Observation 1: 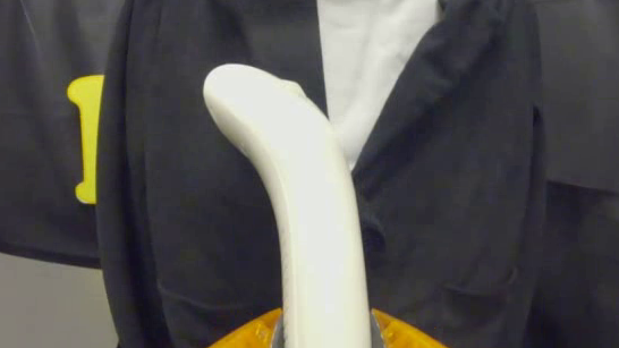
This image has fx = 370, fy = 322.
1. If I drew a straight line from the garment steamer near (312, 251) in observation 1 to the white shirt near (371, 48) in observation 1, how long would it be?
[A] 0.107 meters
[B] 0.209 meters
[B] 0.209 meters
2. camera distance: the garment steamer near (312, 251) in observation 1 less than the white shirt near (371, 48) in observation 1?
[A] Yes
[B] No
[A] Yes
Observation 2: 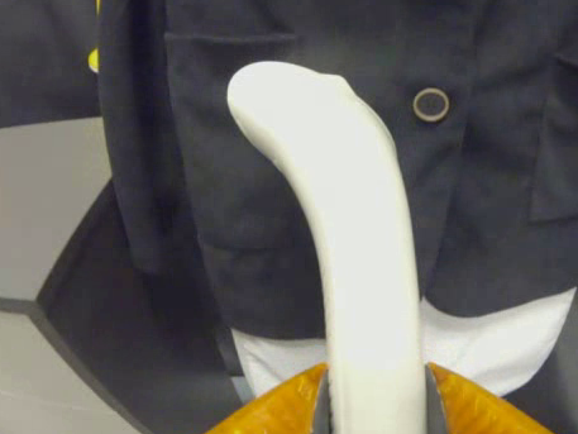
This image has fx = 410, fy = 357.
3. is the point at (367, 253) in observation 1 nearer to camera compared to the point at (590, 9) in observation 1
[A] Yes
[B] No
[A] Yes
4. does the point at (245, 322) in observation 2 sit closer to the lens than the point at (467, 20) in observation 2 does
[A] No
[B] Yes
[A] No
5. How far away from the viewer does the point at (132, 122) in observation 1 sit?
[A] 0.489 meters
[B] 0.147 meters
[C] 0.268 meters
[C] 0.268 meters
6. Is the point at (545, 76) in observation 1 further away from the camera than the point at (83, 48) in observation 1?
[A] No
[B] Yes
[A] No
